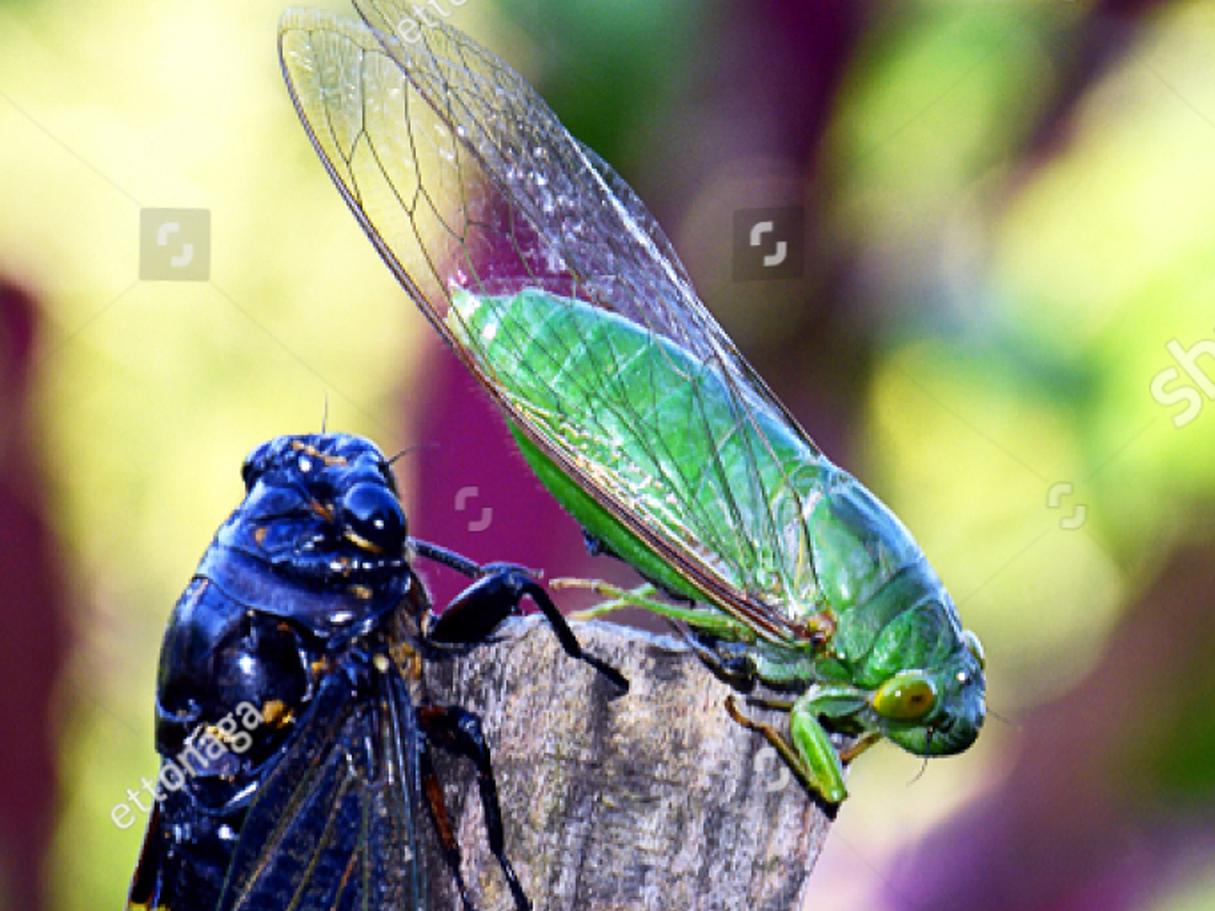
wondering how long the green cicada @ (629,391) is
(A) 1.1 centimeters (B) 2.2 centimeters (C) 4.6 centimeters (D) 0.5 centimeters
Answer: (C)
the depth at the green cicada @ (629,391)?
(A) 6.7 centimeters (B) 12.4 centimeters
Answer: (B)
